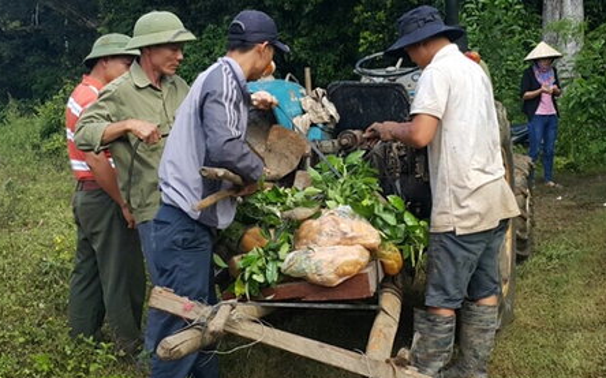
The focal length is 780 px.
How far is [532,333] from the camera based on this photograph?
4875 millimetres

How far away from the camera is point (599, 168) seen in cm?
1042

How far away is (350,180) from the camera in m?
4.32

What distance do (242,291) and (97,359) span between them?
1264 mm

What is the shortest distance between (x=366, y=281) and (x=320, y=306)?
0.29m

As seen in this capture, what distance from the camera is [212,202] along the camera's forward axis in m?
3.50

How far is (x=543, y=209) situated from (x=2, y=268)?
5.44 m

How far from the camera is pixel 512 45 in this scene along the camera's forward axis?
12293 mm

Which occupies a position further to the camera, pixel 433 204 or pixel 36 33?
pixel 36 33

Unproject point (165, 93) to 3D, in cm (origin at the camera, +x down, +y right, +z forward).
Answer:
(-53, -77, 435)

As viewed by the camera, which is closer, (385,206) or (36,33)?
(385,206)

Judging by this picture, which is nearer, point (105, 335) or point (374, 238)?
point (374, 238)

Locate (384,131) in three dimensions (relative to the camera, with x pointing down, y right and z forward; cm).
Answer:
(-30, 42, 408)

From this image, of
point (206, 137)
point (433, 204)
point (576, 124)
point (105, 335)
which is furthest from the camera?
point (576, 124)

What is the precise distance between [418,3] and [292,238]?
12.2 meters

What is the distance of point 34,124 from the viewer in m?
19.9

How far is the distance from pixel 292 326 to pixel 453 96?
190cm

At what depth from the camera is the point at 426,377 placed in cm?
322

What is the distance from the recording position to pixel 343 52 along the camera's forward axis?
18.4 m

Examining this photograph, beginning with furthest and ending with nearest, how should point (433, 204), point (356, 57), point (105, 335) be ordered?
1. point (356, 57)
2. point (105, 335)
3. point (433, 204)

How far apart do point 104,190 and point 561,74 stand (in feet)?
32.1

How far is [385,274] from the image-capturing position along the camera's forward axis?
4.07m

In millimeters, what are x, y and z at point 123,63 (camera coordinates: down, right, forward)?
(-783, -1119, 4850)
